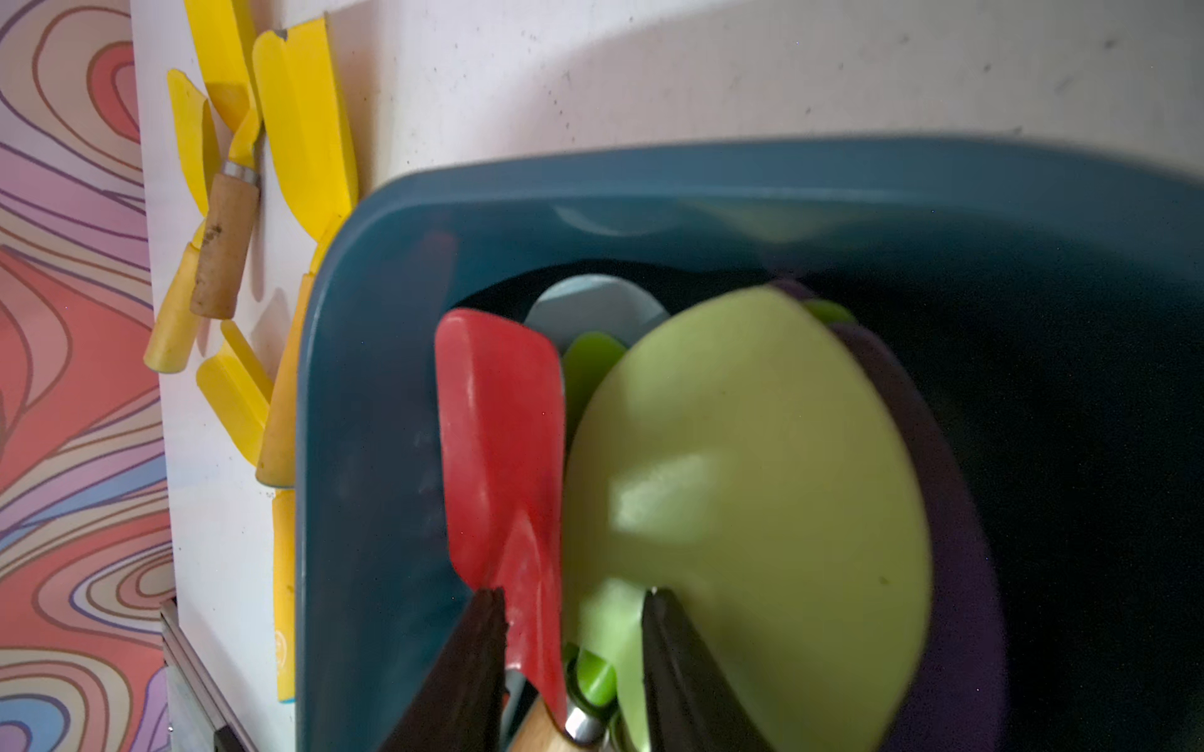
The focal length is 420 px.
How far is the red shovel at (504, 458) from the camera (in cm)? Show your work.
True size ≈ 8.7 cm
Edge pixels: (495, 316), (518, 670)
Apparent size = √((518 - 495)² + (670 - 316)²) = 355 px
Distance from the camera = focal length · true size / apparent size = 420 · 8.7 / 355 = 10.3 cm
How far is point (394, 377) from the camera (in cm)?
12.4
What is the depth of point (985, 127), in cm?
8.2
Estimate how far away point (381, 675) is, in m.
0.146
